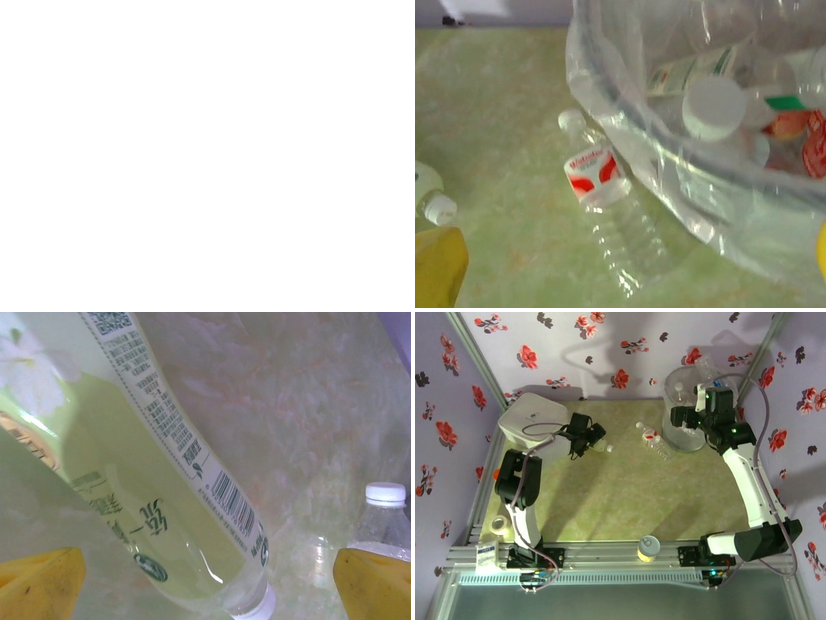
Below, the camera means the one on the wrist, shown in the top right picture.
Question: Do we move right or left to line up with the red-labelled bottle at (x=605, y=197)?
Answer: Hmm, left.

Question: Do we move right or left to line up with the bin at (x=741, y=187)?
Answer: Hmm, right.

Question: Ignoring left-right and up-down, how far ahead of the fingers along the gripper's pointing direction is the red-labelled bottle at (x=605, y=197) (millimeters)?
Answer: 234 mm.

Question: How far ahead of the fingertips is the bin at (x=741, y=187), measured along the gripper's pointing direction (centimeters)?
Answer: Around 4.8 cm forward.

